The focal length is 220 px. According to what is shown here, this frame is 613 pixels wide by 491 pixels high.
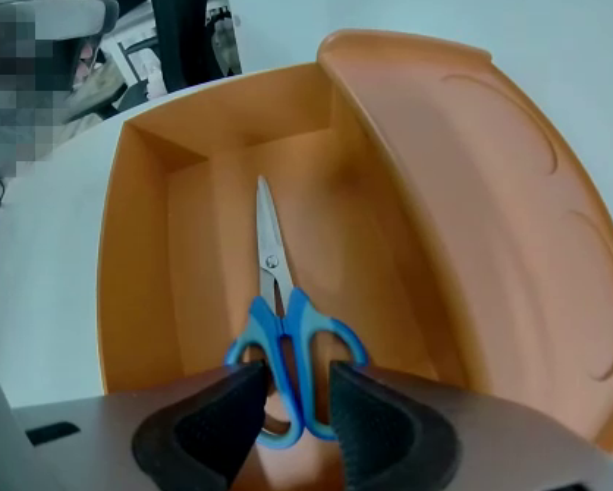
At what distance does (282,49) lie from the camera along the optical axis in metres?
0.438

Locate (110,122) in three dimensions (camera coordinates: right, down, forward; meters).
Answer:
(-0.266, -0.172, 0.217)

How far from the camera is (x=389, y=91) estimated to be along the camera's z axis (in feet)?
0.387

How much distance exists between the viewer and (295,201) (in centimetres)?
15.9

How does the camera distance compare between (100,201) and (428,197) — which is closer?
(428,197)

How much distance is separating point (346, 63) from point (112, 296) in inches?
7.90

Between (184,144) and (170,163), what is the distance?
0.93 inches

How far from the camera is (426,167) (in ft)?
0.333

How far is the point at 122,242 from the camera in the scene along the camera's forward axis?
102 millimetres

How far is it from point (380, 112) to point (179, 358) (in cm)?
19.3

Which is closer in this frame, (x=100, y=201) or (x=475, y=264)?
(x=475, y=264)

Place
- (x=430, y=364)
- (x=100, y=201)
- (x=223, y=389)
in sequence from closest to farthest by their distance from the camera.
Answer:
(x=223, y=389)
(x=430, y=364)
(x=100, y=201)

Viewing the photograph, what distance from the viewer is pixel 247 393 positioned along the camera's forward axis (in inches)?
3.25

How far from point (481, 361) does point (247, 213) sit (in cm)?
15.8

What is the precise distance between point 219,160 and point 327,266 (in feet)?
0.416

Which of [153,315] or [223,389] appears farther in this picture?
[153,315]

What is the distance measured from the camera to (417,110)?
0.114 m

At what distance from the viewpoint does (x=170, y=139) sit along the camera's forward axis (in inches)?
5.84

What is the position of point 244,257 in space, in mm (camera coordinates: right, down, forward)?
(-42, 8, 144)

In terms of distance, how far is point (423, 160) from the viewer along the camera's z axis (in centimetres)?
10.3

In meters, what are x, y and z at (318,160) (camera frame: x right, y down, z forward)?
(0.010, -0.068, 0.171)

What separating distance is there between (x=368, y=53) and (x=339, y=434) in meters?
0.232

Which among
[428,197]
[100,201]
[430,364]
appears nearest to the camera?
[428,197]
